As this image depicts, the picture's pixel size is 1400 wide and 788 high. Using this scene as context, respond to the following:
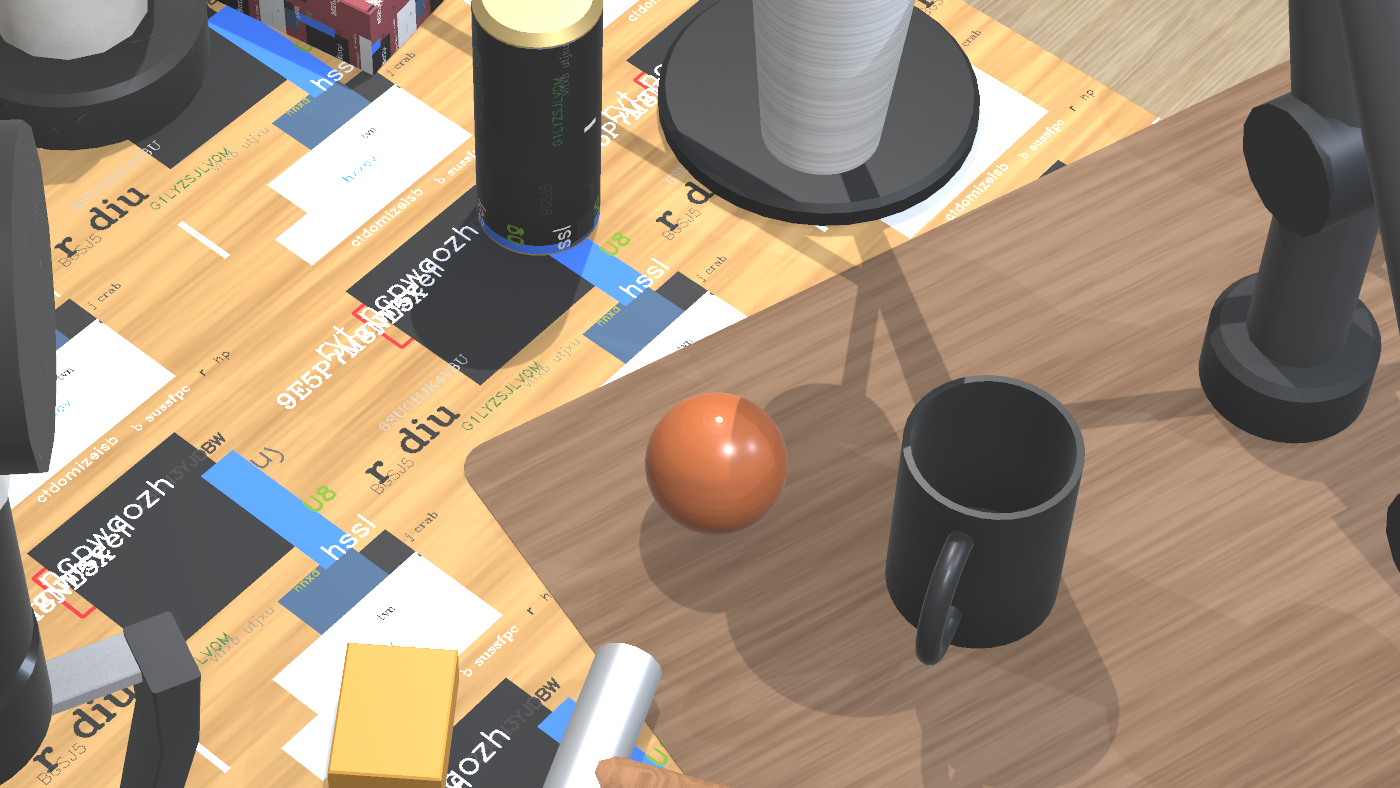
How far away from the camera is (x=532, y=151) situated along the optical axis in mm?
1367

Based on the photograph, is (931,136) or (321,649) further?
(931,136)

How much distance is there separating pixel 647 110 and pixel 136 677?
1.794 ft

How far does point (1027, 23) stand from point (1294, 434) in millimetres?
1385

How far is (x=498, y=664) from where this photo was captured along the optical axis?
1292mm

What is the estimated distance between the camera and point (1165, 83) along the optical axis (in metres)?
2.674

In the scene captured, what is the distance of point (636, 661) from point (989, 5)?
1.540m

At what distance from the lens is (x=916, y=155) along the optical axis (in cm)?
144.8

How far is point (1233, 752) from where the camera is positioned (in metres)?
1.278

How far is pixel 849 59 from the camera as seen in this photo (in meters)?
1.238

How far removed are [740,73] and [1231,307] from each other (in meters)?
0.250

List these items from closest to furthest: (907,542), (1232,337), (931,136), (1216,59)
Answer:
(907,542) < (1232,337) < (931,136) < (1216,59)

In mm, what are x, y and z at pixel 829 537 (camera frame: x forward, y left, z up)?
(1335, -52, -58)

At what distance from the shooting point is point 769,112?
1282 millimetres

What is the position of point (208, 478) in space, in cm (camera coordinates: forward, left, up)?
(134.4, 19.8, -3.4)

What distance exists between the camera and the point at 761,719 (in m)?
1.280

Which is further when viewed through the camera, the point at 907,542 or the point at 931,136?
the point at 931,136
